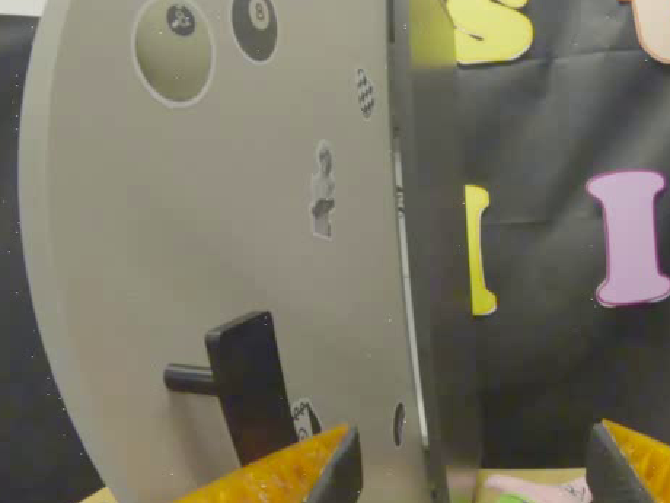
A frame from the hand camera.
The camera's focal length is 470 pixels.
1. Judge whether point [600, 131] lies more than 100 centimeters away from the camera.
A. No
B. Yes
A
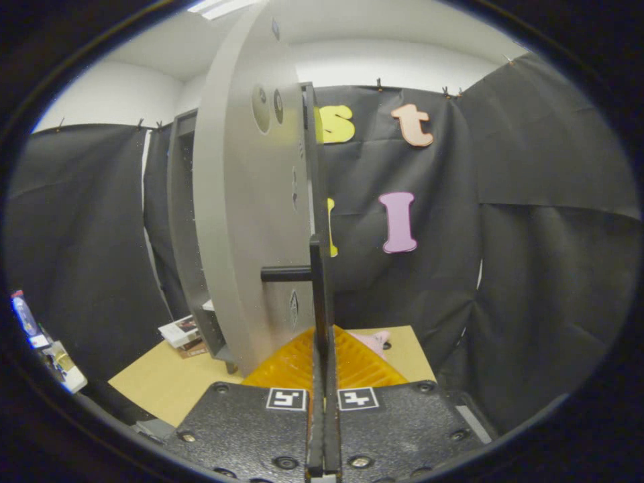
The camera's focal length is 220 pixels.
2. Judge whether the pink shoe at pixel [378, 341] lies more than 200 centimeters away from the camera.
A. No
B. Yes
A
